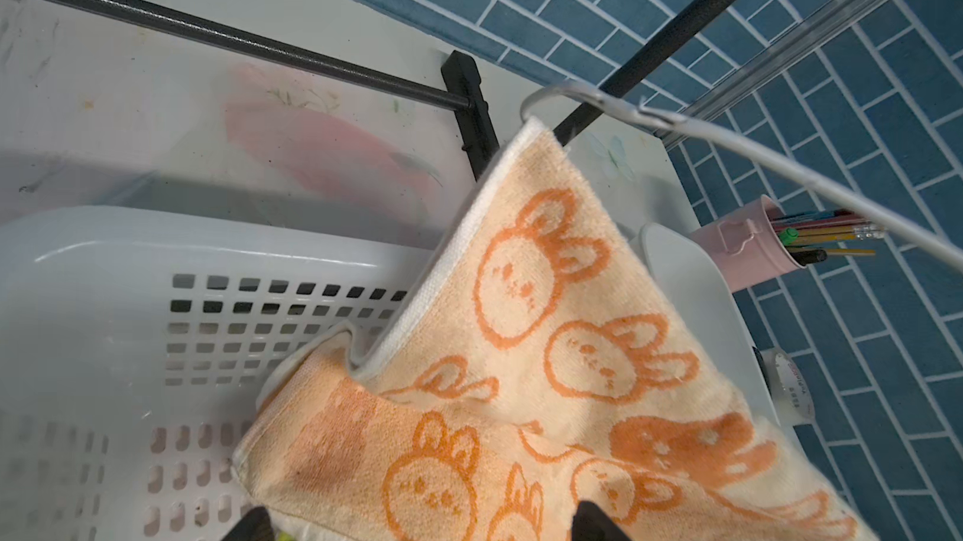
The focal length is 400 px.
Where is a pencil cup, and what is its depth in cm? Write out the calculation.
Pixel: (740, 242)
Edges: (730, 213), (764, 280)
Span in the image = sqrt((764 - 730)^2 + (280 - 213)^2) = 75 px
Physical span: about 8.4 cm
Distance = focal length * physical span / span in the image = 400 * 8.4 / 75 = 44.8 cm
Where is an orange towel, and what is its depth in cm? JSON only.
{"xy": [539, 393], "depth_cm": 19.0}
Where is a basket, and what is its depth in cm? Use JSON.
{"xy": [90, 345], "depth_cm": 13.0}
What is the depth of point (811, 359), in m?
0.590
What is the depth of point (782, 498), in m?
0.174
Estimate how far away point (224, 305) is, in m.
0.146
